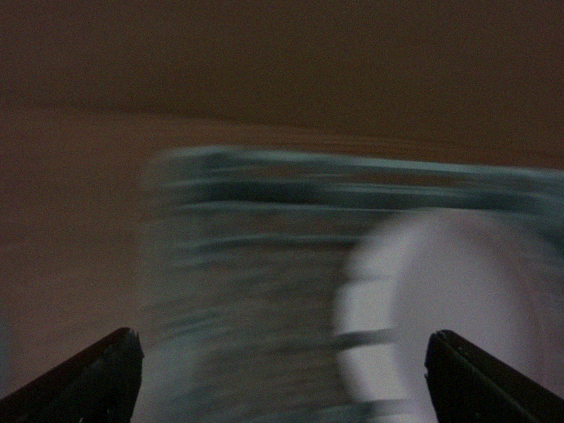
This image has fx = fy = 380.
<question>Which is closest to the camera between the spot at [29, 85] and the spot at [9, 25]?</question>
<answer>spot at [9, 25]</answer>
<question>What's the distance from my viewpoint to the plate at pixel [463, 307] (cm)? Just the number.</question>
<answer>41.3</answer>
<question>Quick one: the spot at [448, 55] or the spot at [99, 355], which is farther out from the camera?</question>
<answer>spot at [448, 55]</answer>
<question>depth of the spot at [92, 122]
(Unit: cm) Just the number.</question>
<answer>43.7</answer>
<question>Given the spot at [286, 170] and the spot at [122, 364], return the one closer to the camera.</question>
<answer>spot at [122, 364]</answer>
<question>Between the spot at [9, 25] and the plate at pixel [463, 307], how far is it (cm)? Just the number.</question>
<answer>54.2</answer>
